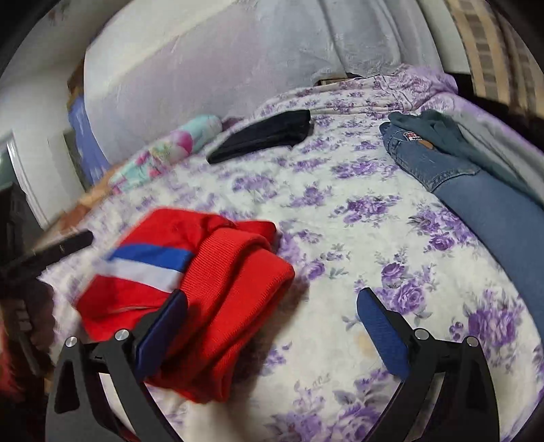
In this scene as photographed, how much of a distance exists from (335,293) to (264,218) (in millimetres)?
123

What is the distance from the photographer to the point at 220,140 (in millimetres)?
754

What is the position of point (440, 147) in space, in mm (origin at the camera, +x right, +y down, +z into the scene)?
(195, -88, 175)

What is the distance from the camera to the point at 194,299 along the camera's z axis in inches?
4.42

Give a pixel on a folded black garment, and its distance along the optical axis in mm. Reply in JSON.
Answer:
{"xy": [265, 136], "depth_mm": 475}

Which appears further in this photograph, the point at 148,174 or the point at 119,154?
the point at 119,154

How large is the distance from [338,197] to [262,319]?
0.153m

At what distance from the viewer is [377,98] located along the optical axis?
0.513m

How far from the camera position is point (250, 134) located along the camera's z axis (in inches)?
20.38

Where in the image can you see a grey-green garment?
(453, 136)

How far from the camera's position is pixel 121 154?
1.031 metres

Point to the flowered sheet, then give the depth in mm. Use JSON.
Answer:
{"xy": [340, 211], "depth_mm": 195}

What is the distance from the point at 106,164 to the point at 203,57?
0.988 meters

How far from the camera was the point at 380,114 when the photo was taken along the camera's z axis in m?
0.464

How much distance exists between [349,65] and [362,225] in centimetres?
74.1

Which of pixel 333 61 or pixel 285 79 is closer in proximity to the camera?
pixel 333 61

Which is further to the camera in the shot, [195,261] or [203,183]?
[203,183]

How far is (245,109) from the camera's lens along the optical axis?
2.706 ft

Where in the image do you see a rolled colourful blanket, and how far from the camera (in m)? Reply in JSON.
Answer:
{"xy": [170, 149], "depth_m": 0.612}

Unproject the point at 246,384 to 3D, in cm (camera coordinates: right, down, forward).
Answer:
(-1.5, 9.0, 9.0)

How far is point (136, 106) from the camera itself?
33.10 inches
